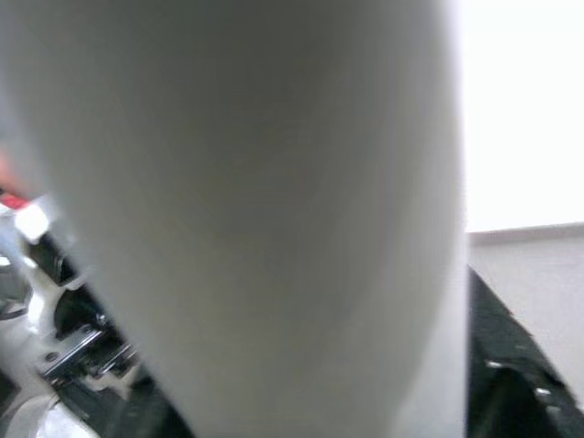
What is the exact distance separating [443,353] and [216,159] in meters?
0.048

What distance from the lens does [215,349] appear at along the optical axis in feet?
0.203

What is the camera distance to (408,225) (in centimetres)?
5.1

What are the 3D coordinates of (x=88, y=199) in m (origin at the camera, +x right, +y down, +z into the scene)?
(-0.027, -0.003, 0.049)

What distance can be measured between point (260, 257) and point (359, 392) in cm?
2.9

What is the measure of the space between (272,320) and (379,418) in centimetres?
2.9

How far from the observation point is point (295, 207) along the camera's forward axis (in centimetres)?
5.4

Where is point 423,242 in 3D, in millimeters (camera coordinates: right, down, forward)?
(19, 3, 53)

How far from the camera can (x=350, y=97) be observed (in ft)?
0.160

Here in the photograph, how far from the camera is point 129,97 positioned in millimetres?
53

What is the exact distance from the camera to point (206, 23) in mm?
52

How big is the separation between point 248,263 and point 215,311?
0.036 feet

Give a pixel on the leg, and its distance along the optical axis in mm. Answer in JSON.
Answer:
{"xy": [256, 201], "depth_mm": 56}

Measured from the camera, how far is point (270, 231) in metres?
0.053

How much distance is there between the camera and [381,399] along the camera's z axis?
0.212ft
